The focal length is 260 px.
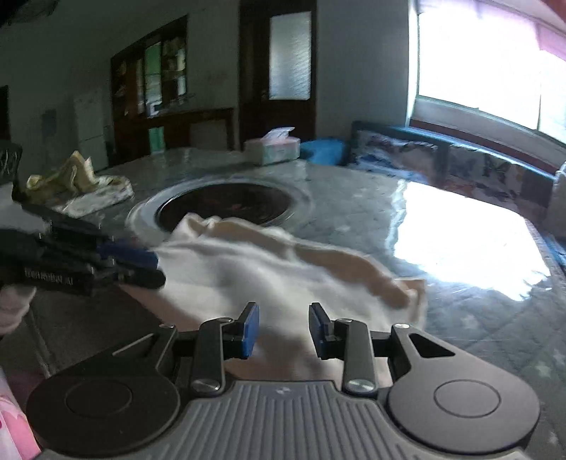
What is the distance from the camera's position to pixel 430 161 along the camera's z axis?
61.21 inches

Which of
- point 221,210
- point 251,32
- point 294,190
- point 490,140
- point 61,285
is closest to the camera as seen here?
point 61,285

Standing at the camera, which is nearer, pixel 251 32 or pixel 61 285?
pixel 61 285

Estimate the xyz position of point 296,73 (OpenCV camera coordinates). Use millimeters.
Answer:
(131, -1776, 2289)

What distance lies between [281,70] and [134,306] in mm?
2872

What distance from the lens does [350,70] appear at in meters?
1.752

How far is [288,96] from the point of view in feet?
8.060

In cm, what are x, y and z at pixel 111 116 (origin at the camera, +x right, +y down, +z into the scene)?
(-318.0, -237.2, 362.5)

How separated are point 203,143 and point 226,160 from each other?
248.0 centimetres

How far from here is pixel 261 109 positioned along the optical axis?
2565mm

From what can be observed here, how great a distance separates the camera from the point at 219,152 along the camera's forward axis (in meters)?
0.803

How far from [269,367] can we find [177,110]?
118.57 inches

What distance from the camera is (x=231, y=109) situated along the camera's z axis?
2.483 meters

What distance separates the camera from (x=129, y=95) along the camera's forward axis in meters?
3.412

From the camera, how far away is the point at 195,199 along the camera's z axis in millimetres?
459

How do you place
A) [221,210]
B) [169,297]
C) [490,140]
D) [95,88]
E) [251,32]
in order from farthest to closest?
1. [95,88]
2. [251,32]
3. [490,140]
4. [221,210]
5. [169,297]

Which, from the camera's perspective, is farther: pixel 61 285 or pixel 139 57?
pixel 139 57

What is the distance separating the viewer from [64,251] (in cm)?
13.0

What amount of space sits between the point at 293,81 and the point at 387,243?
2656 millimetres

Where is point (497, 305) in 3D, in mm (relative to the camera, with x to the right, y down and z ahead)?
(235, 66, 210)

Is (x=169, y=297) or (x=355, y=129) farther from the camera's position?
(x=355, y=129)

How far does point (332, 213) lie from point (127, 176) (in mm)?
577

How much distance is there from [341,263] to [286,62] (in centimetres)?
282.0
